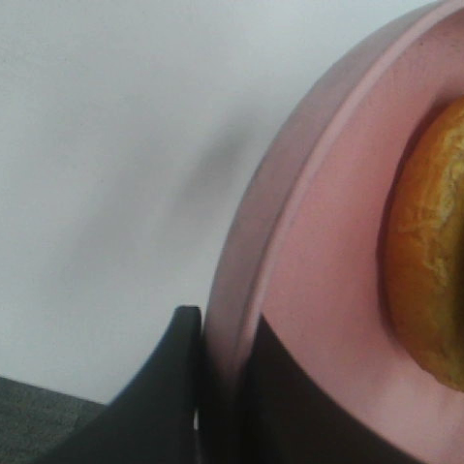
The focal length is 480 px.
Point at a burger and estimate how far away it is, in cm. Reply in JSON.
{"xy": [454, 252], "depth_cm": 13.9}
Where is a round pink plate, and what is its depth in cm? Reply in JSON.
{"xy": [328, 243], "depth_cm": 14.1}
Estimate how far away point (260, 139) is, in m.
0.281
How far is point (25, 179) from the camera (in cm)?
21.5
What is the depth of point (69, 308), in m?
0.228
